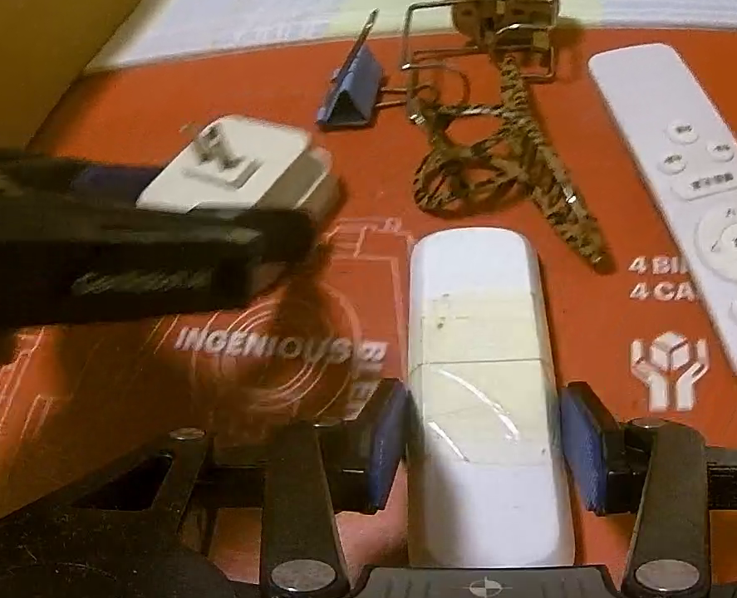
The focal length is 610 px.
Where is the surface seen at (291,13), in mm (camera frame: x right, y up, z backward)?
(-52, 169, -346)

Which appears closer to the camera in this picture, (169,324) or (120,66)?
(169,324)

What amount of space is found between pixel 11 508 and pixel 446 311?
0.597 ft

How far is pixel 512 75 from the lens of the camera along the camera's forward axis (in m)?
0.24

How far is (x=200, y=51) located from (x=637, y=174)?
0.27m

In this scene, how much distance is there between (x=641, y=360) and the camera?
17.2cm

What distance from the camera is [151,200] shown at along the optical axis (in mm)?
218

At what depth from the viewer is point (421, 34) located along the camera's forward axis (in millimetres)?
300

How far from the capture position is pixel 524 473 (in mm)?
129

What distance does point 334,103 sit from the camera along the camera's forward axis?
0.868ft

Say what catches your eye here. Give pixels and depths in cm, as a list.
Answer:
- blue binder clip (350, 89): 26.0 cm
- leopard-pattern clip (487, 164): 23.1 cm
- adapter (238, 172): 21.3 cm
- white remote (711, 205): 17.9 cm

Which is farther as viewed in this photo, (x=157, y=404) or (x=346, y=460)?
(x=157, y=404)

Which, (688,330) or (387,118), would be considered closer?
(688,330)

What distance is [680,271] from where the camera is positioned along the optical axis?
185mm

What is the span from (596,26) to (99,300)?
0.846 ft

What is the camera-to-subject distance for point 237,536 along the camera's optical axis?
0.16 metres

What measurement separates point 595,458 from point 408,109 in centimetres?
19.9

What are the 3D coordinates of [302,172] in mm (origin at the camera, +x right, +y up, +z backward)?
(-24, 45, -223)
